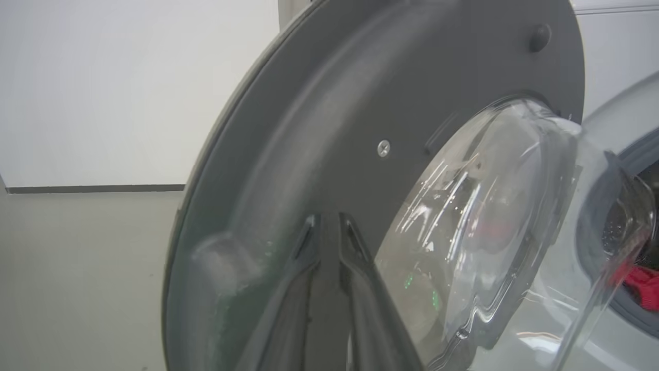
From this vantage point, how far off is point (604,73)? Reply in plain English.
From the look of it, point (604,73) is 284 mm from the camera.

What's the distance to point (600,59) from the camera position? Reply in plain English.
The depth of point (600,59) is 279 mm.

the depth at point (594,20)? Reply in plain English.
The range from the camera to point (594,20) is 274 mm.

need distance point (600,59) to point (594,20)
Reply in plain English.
The Euclidean distance from point (600,59) to point (594,20) measures 47 mm.

